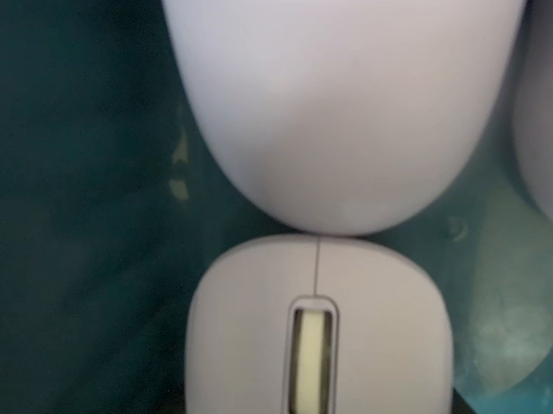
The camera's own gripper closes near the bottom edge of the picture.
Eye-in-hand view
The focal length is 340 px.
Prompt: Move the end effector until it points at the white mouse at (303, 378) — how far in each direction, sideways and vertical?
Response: left: 0.2cm, then up: 2.9cm

